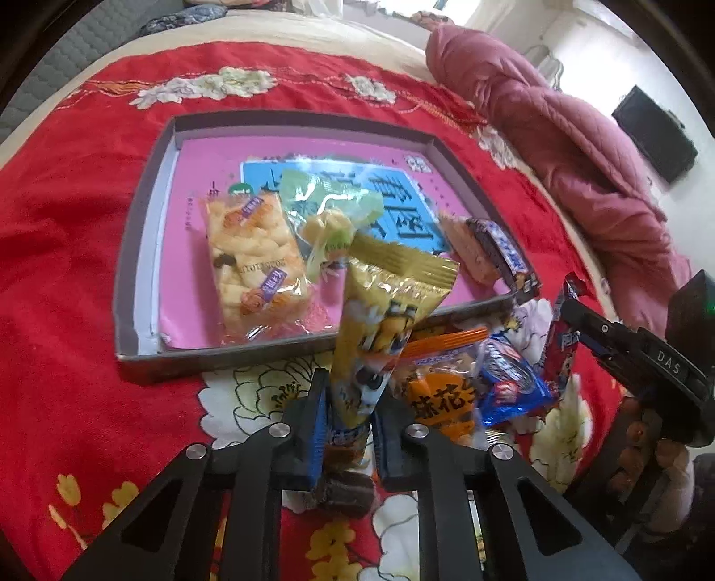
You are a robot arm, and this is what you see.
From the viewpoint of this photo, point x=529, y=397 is 5.5 inches away.
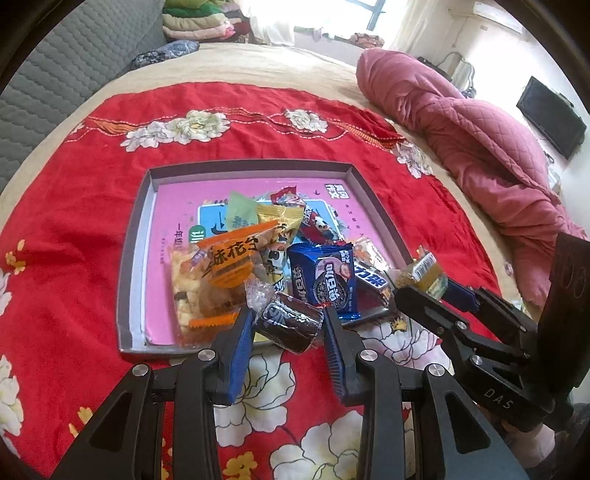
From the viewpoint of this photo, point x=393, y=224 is 10.6 inches away.
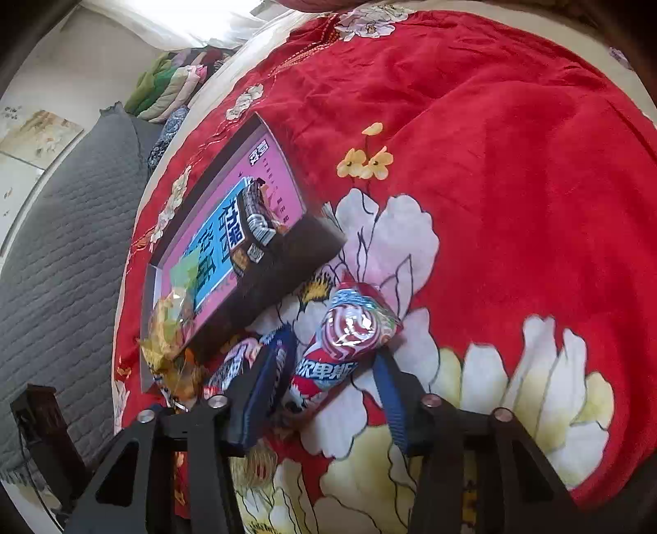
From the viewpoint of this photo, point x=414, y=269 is 4.3 inches away.
